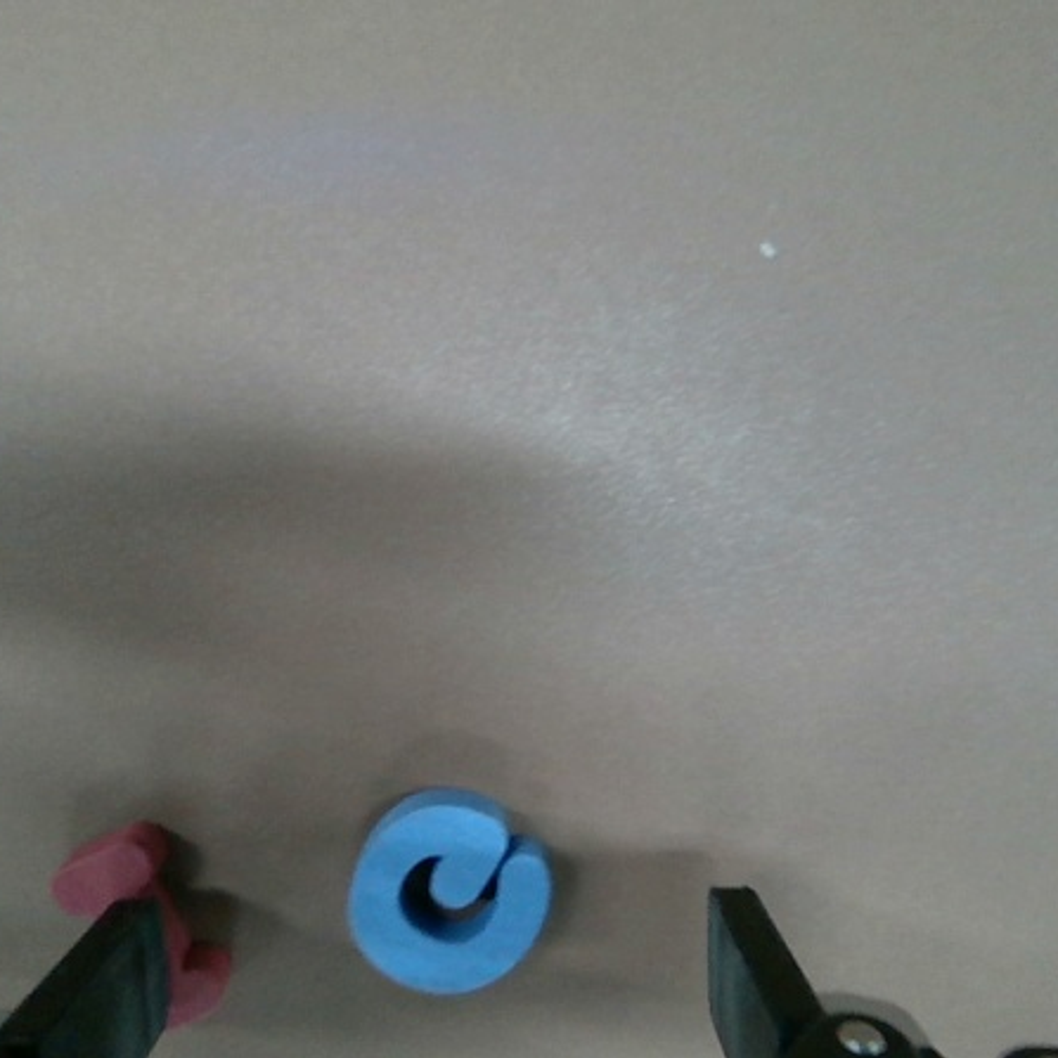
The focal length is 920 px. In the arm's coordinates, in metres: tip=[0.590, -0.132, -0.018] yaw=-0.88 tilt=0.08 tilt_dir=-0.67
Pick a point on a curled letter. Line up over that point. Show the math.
Curled letter: at (450, 891)
Spot straight below the gripper: (439, 905)
Error right in the picture ~ 0.002 m
Error up in the picture ~ 0.012 m
Picture right, in the arm's axes = (cos(yaw), sin(yaw)) = (cos(-0.88), sin(-0.88)) = (0.637, -0.771)
Picture up, in the arm's axes = (-sin(yaw), cos(yaw)) = (0.771, 0.637)
Move = error right * picture right + error up * picture up = 0.002 * (0.637, -0.771) + 0.012 * (0.771, 0.637) = (0.011, 0.006) m
Goal = tip + move = (0.590, -0.132) + (0.011, 0.006) = (0.601, -0.126) m
Length of the move = sqrt(0.011**2 + 0.006**2) = 0.013 m
Already lined up (within 0.02 m)? 0.013 < 0.02, so yes
